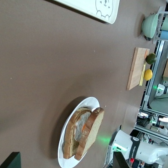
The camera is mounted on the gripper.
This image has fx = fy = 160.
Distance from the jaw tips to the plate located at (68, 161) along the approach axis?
294 mm

